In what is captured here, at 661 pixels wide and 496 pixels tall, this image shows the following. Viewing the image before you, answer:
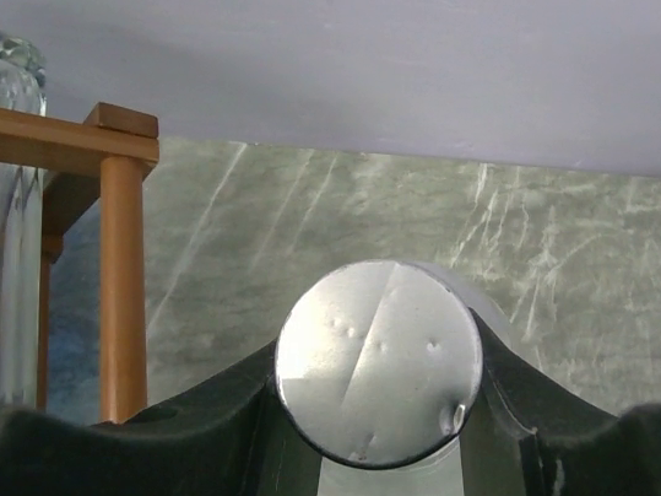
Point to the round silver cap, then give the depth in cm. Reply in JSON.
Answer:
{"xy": [379, 354], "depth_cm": 8.3}

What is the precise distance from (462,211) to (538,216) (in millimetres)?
49

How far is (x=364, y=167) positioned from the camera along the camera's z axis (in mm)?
353

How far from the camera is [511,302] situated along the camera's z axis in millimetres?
313

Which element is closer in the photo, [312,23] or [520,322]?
[312,23]

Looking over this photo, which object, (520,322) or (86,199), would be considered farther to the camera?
(520,322)

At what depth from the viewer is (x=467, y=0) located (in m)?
0.23

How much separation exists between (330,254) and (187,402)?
0.26m

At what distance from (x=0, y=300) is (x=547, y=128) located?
10.85 inches

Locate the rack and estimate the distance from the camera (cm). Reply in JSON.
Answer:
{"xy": [122, 275], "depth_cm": 18.1}

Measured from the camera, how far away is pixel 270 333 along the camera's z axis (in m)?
0.33

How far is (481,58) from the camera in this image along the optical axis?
10.14 inches

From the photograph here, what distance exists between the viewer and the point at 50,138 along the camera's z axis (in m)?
0.18

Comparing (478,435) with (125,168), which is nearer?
(478,435)

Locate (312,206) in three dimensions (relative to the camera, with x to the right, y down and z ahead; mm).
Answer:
(-11, -27, 350)

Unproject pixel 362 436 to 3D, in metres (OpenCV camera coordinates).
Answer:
(0.005, 0.029, 0.081)

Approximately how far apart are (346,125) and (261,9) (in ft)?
0.32

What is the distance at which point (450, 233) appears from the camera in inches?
13.06

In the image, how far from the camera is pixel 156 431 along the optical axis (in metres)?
0.06
